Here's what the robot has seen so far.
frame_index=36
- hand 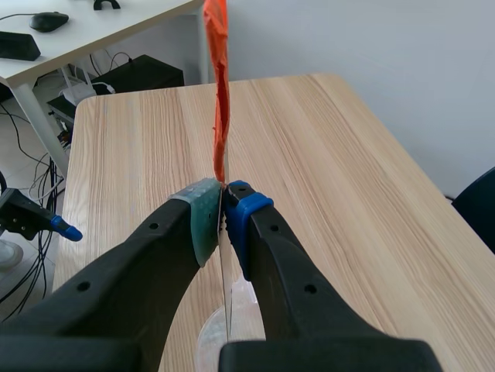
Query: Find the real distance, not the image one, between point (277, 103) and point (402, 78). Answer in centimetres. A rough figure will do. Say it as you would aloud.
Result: forty-four centimetres
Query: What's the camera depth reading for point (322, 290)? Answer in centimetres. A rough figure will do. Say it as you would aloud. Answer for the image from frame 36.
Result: six centimetres
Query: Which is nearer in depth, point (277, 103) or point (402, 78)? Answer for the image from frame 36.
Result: point (277, 103)
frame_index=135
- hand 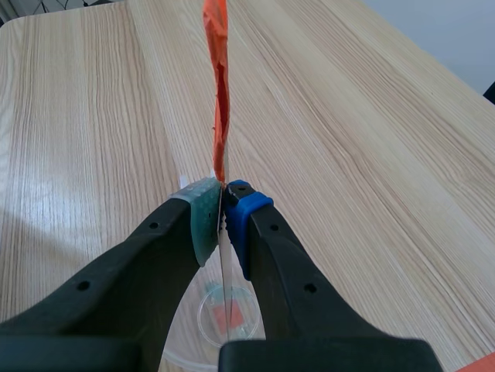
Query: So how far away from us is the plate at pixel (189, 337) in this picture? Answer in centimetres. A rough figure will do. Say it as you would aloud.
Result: twenty-three centimetres
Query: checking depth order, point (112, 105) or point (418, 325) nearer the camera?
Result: point (418, 325)
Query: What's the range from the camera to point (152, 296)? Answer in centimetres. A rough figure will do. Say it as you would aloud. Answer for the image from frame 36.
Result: eight centimetres
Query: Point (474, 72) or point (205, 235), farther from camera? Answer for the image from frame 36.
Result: point (474, 72)
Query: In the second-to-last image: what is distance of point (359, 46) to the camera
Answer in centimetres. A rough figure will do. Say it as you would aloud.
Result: eighty-seven centimetres
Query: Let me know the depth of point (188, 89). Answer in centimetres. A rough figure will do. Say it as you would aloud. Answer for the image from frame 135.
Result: thirty-nine centimetres
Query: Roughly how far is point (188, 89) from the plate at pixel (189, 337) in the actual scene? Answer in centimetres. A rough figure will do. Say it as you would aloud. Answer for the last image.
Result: twenty-nine centimetres
